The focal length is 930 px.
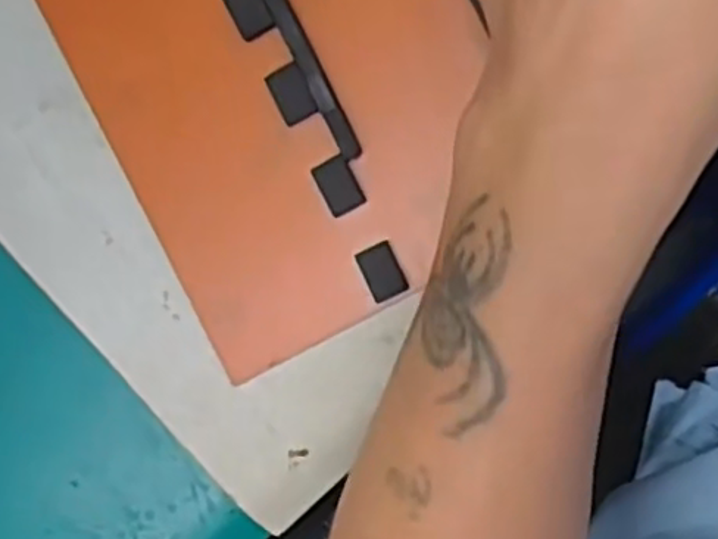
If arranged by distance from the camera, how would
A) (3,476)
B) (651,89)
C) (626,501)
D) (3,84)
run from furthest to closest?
1. (3,476)
2. (626,501)
3. (3,84)
4. (651,89)

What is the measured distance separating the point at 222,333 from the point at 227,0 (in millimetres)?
95

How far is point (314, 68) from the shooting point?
0.262 metres

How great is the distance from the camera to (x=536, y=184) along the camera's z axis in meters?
0.192

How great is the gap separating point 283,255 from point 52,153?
0.262ft

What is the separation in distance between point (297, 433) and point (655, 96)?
0.144m

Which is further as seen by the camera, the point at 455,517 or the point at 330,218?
the point at 330,218

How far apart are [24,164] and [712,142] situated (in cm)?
19.8

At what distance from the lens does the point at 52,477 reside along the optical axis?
23.31 inches

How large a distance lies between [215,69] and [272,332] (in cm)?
7.7

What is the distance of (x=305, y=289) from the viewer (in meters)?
0.265

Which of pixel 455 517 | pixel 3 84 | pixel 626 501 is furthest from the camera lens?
pixel 626 501

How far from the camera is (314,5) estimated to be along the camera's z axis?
10.35 inches

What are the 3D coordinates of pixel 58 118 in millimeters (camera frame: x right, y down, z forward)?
(-91, -46, 285)

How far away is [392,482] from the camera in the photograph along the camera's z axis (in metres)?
0.225

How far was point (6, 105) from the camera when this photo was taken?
0.948 ft

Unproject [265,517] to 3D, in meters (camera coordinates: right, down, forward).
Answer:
(-0.028, 0.073, 0.275)

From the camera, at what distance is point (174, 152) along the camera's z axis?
27.0 centimetres

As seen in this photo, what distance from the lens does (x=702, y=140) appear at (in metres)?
0.184

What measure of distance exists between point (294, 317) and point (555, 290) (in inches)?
3.79

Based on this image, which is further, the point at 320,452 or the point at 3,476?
the point at 3,476

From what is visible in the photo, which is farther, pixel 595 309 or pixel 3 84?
pixel 3 84

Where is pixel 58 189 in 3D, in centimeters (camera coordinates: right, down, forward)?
(-9.0, -2.4, 28.2)
